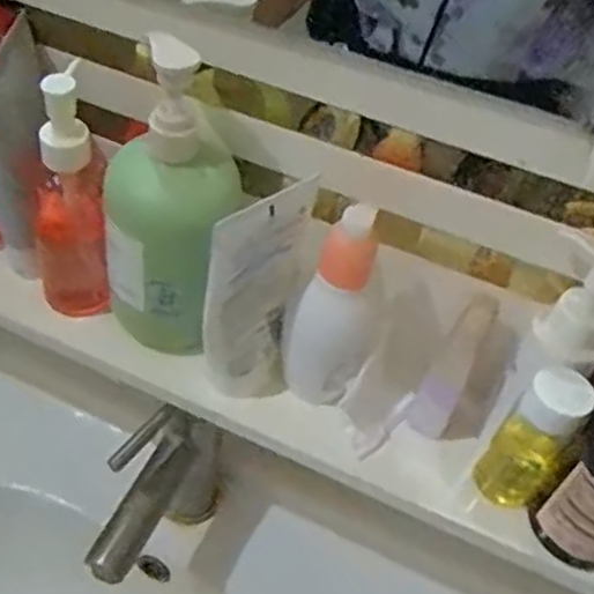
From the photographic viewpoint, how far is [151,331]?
0.474 meters

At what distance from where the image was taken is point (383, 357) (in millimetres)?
481

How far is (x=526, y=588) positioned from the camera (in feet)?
2.070

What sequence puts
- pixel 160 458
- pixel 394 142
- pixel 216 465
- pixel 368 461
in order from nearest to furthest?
pixel 394 142 → pixel 368 461 → pixel 160 458 → pixel 216 465

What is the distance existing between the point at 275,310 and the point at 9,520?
376 mm

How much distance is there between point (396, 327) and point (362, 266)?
1.97 inches

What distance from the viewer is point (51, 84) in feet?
1.268

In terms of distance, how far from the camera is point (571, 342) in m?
0.410

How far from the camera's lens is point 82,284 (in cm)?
48.5

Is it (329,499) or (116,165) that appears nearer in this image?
(116,165)

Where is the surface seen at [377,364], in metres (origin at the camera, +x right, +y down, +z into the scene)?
(0.049, 0.042, 0.483)

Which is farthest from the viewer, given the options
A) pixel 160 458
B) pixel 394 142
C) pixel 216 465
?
pixel 216 465

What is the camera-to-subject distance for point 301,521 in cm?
66.1

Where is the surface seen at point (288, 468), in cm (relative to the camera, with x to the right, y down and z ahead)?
(-0.8, 14.5, 65.6)

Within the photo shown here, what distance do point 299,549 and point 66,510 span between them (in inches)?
8.27

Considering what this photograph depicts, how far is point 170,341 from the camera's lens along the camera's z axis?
0.476 metres

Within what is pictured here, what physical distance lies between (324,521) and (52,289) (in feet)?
1.035

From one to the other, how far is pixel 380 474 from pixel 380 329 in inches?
3.37

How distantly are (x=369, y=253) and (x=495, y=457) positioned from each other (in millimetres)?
134

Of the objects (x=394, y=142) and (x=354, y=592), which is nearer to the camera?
(x=394, y=142)

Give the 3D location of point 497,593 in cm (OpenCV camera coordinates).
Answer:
(15.7, 23.5, 63.3)

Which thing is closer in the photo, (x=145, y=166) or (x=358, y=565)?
(x=145, y=166)

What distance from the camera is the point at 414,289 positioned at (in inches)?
18.41
